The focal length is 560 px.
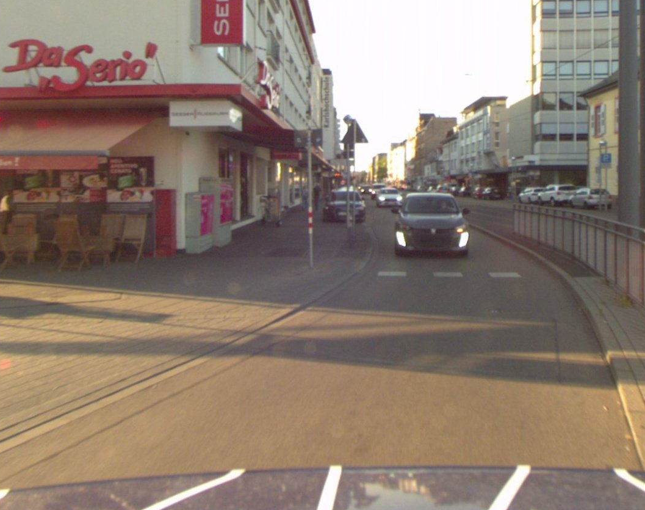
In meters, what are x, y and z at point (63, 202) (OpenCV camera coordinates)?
(-5.58, -1.18, 12.07)

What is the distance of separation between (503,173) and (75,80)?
73.5m

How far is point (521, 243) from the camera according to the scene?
50.5 ft

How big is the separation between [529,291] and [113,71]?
28.0ft

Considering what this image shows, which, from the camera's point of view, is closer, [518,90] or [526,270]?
[526,270]

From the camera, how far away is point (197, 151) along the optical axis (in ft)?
43.9

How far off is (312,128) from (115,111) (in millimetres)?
39602

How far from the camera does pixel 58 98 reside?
10.6 m

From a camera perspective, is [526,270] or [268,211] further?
[268,211]

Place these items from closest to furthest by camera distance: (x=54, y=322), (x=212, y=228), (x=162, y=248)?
(x=54, y=322)
(x=162, y=248)
(x=212, y=228)

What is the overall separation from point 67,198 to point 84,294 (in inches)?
154

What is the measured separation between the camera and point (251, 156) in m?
20.5

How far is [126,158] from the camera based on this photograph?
12317mm

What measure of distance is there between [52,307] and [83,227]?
4.33m

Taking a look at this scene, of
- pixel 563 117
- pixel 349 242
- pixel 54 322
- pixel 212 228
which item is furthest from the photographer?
pixel 563 117

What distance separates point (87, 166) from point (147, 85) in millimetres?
2379

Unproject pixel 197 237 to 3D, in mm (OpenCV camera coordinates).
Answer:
(-2819, -447, 12621)

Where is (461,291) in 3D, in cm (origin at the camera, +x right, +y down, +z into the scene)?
(231, 57, 936)

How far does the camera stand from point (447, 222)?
13.3 metres

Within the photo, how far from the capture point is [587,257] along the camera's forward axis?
9.31m

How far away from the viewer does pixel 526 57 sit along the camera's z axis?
193ft

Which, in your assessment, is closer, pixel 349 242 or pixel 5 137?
pixel 5 137

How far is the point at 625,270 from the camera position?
6923 millimetres
